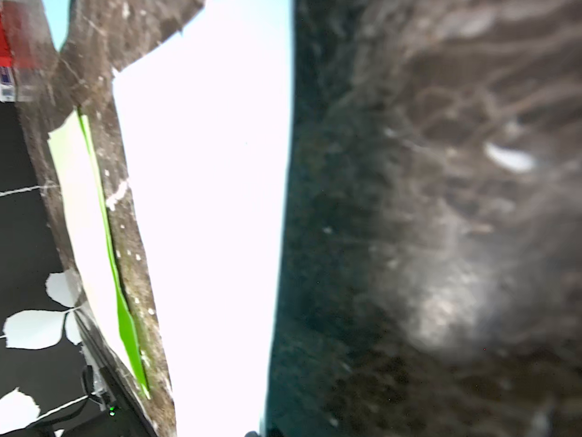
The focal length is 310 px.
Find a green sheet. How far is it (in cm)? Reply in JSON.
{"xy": [71, 148], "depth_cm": 24.3}
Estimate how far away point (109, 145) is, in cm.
17.6
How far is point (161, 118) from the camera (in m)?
0.121
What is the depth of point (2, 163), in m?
0.493
